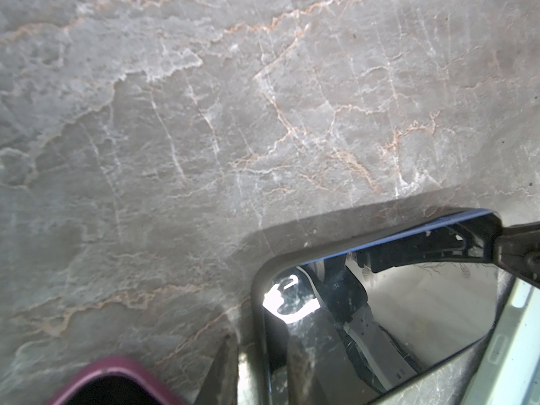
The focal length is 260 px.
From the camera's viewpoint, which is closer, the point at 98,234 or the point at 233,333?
the point at 98,234

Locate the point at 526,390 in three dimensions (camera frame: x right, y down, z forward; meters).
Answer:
(0.189, 0.130, 0.197)

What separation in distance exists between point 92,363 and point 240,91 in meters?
0.098

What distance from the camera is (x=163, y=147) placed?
8.8 cm

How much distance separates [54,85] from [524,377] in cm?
31.8

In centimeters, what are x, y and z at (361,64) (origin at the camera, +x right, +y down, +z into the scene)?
(4.3, -6.1, 12.3)

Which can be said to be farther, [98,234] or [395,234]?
[395,234]

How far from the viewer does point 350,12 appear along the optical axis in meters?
0.120

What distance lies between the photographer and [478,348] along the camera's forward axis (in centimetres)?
17.2

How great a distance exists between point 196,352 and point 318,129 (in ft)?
0.318

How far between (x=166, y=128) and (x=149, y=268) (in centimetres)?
4.5

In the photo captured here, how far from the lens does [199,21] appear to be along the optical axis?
0.091 meters

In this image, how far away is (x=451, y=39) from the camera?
151 millimetres

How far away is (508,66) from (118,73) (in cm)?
23.4

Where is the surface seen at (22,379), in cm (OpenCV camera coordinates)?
(-7.2, 4.8, 7.3)

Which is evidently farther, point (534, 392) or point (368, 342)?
point (534, 392)

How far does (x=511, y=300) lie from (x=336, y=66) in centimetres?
19.0

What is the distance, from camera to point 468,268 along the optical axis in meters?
0.150

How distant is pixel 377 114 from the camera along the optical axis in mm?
128

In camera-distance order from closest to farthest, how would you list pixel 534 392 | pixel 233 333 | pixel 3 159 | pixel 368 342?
1. pixel 3 159
2. pixel 233 333
3. pixel 368 342
4. pixel 534 392

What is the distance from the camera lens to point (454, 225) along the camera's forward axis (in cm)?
13.7

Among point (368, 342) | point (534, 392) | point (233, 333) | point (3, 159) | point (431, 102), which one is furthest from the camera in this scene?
point (534, 392)

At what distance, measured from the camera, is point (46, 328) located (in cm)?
7.5
